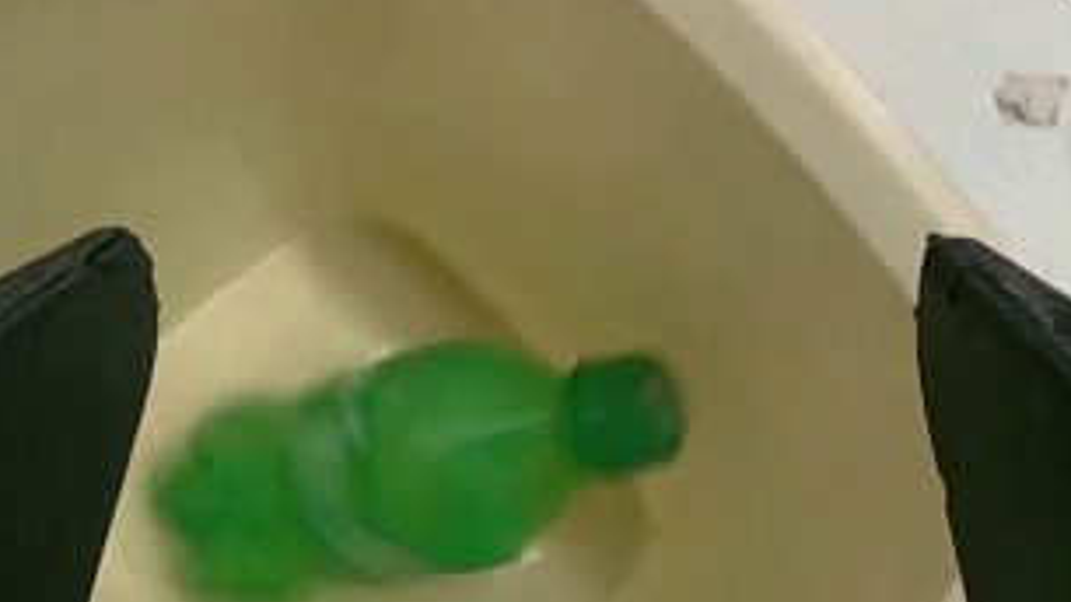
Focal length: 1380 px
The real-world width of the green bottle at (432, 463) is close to 5.7 cm.
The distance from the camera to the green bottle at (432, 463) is 34.9 cm.
